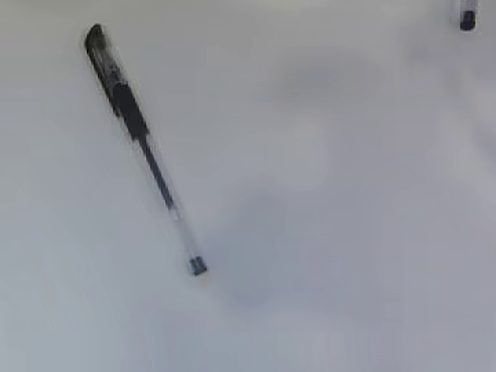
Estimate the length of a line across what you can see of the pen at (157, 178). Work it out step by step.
True span ≈ 15.0 cm
Edges: (89, 29), (201, 273)
Apparent span = √((201 - 89)² + (273 - 29)²) = 268 px
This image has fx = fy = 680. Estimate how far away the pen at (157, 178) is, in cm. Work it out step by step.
Distance from the camera = focal length × true span / apparent span = 680 × 15.0 / 268 = 38.1 cm
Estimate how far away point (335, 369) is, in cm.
37.0
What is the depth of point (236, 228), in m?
0.375
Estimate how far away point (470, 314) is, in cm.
38.6
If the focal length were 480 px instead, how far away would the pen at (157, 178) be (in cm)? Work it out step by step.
Distance from the camera = focal length × true span / apparent span = 480 × 15.0 / 268 = 26.9 cm
